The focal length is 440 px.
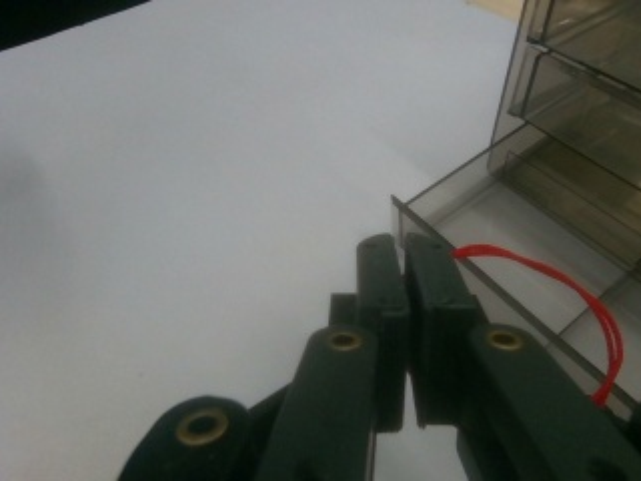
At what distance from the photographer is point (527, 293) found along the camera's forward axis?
17.4 centimetres

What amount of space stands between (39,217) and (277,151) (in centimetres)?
12.8

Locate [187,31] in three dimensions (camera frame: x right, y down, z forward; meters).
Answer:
(-0.103, -0.164, 0.348)

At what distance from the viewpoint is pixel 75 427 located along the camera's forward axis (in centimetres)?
16.7

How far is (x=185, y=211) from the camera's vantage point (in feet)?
0.746

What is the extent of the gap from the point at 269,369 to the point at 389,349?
10.5 cm

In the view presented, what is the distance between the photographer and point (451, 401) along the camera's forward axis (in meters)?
0.075

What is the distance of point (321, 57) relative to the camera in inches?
12.02

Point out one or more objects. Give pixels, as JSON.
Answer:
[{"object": "thin red rubber band", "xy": [593, 303]}]

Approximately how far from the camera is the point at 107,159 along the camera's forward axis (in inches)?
10.26

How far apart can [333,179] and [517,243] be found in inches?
3.82

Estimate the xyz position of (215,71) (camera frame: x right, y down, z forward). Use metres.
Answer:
(-0.072, -0.117, 0.308)

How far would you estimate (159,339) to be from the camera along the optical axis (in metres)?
0.185

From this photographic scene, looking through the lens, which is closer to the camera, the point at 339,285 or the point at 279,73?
the point at 339,285

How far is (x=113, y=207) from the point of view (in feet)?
0.772

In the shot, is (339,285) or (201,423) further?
(339,285)

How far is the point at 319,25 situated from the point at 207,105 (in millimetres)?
118

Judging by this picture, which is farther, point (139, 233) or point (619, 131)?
point (139, 233)
